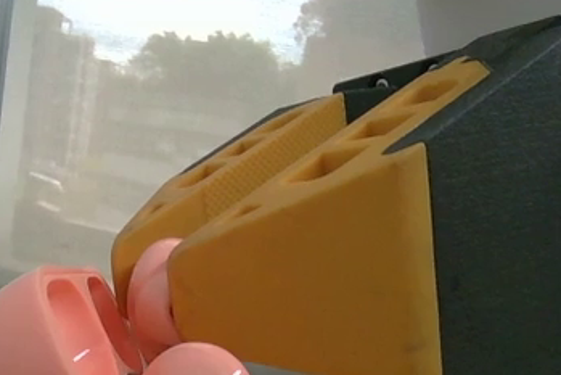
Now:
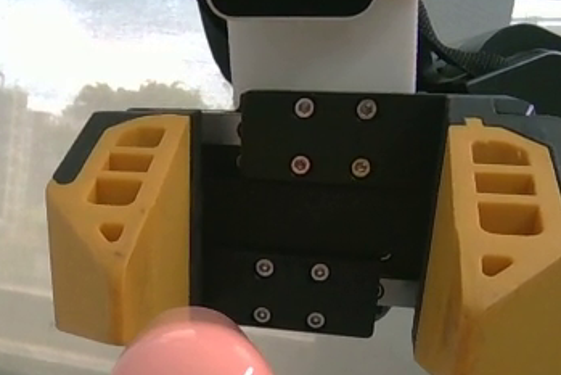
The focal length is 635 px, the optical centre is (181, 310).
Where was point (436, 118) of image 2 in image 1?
moved
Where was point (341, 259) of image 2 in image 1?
moved
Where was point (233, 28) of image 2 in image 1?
moved
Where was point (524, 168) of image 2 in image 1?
moved
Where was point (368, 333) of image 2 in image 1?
moved
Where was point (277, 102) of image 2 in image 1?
moved
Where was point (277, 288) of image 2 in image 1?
moved
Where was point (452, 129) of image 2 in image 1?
moved
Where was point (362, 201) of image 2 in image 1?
moved
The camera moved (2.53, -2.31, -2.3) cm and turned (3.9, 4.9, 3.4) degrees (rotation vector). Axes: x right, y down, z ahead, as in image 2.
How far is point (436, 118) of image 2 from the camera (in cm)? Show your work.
In image 1: it moved, so can't triangulate
Depth by eye ≈ 15.8 cm
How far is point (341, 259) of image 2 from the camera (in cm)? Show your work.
In image 1: it moved, so can't triangulate
Depth by eye ≈ 17.8 cm
